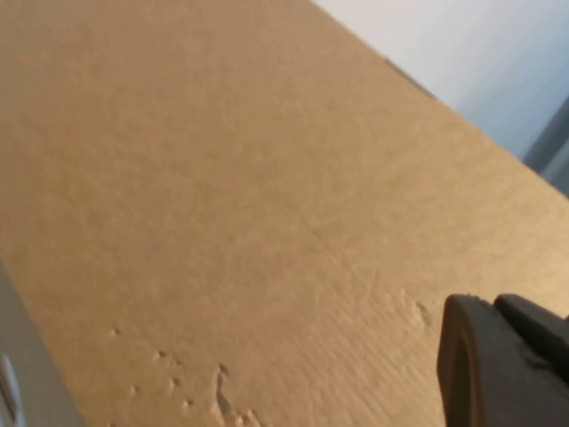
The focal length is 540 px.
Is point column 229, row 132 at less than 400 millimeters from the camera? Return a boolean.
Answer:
True
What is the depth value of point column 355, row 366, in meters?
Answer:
Somewhere near 0.202 meters.
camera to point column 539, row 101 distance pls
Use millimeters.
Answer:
Point column 539, row 101 sits about 1087 millimeters away.
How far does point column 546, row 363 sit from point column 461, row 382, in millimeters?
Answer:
I'd say 17 millimeters.
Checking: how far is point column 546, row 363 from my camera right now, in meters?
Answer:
The depth is 0.088 meters.
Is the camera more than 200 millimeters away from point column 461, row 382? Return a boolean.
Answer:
False
